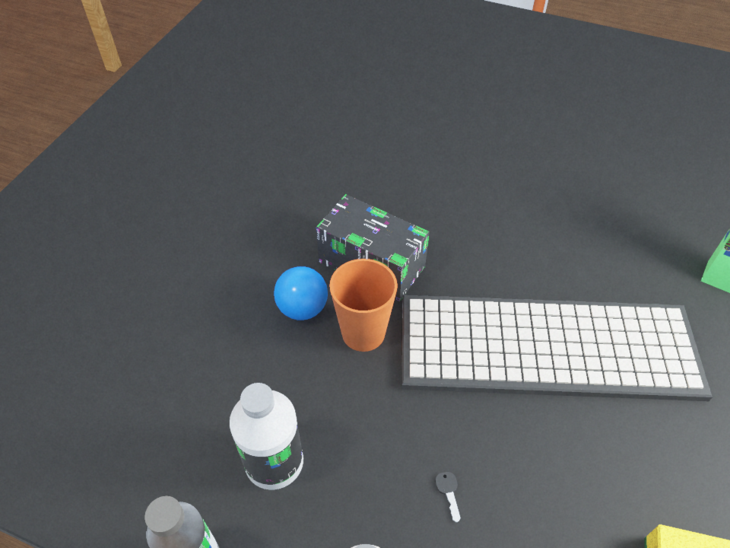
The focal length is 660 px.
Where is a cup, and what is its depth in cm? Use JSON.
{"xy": [363, 294], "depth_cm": 81.1}
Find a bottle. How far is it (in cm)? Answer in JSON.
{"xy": [267, 437], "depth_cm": 62.0}
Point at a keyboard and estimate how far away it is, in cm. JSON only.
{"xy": [550, 348], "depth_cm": 79.8}
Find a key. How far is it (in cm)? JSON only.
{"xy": [449, 490], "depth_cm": 70.1}
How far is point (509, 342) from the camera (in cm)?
79.9
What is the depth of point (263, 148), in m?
1.04
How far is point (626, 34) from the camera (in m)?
1.24
